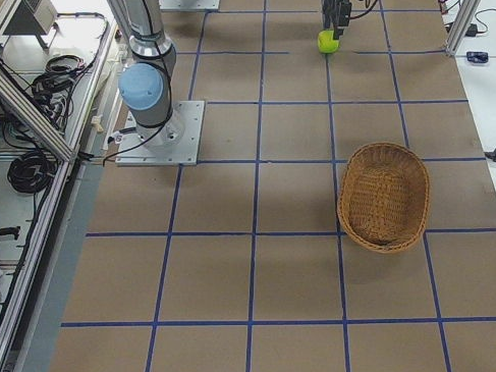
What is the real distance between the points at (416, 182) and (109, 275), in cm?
88.8
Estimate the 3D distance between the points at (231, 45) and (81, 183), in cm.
124.2
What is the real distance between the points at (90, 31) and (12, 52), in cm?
47.5
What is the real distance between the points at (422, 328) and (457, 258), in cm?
22.0
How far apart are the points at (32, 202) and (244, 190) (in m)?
1.347
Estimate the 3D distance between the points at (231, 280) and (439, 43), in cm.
115.3
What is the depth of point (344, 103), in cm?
129.8
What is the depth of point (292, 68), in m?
1.383
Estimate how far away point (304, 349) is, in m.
0.915
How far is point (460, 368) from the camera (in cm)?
88.9
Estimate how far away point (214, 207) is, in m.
1.107
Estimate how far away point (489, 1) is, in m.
1.683
